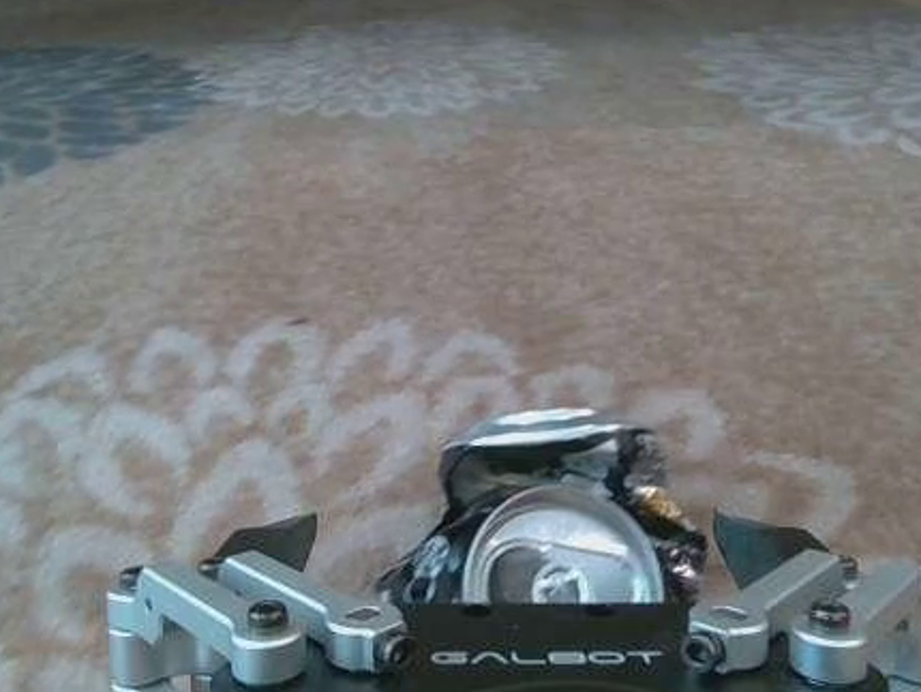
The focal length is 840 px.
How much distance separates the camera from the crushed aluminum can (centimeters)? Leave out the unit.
22.1
